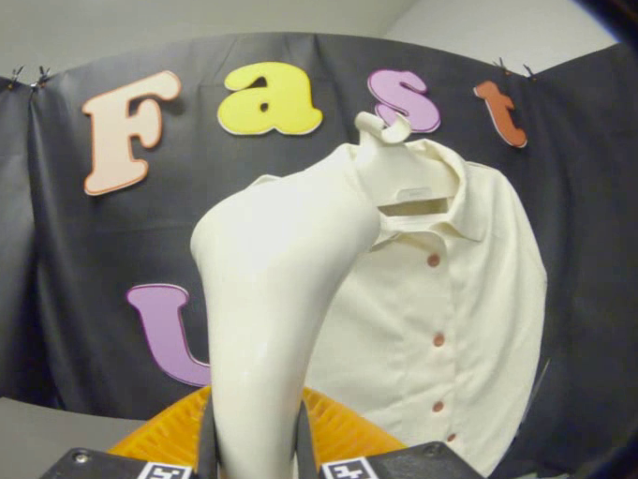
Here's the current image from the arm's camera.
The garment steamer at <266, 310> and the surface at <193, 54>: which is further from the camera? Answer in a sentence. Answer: The surface at <193, 54> lies farther out.
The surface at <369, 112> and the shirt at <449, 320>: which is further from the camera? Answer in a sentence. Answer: The surface at <369, 112> lies farther out.
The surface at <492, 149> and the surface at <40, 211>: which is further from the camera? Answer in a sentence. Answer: The surface at <492, 149> lies farther out.
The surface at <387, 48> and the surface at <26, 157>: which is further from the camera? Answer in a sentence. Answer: The surface at <387, 48> lies farther out.
